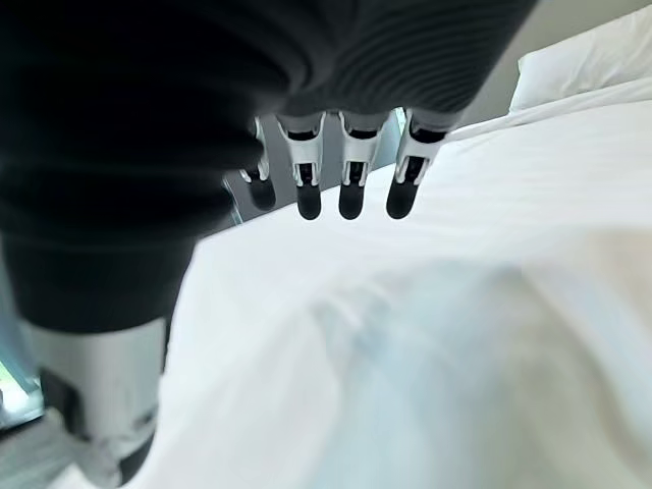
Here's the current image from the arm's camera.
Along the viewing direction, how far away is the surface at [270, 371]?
Looks like 227 mm.

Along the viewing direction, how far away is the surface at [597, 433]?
Looks like 118 mm.

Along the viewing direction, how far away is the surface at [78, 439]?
Looks like 72 mm.

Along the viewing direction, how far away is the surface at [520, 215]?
Looks like 313 mm.

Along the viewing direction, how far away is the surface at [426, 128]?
Looks like 120 mm.

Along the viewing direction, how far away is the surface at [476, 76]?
Looks like 81 mm.

